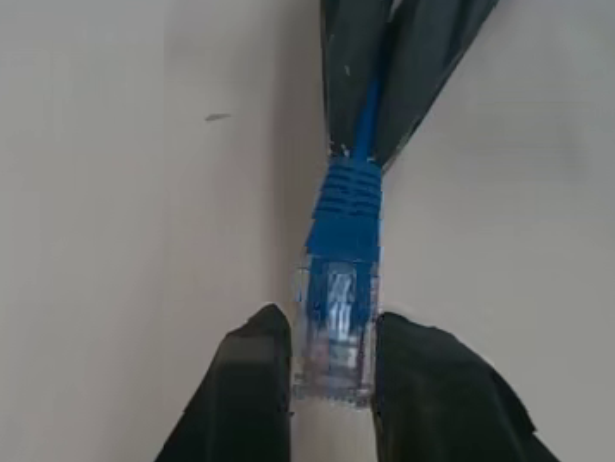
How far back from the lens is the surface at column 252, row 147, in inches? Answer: 6.9 in
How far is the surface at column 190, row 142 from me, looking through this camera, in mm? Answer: 178 mm
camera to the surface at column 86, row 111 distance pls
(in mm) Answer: 185 mm
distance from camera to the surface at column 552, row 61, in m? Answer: 0.197 m
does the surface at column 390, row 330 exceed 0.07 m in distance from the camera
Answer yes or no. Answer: yes
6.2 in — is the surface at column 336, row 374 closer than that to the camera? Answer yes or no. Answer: yes
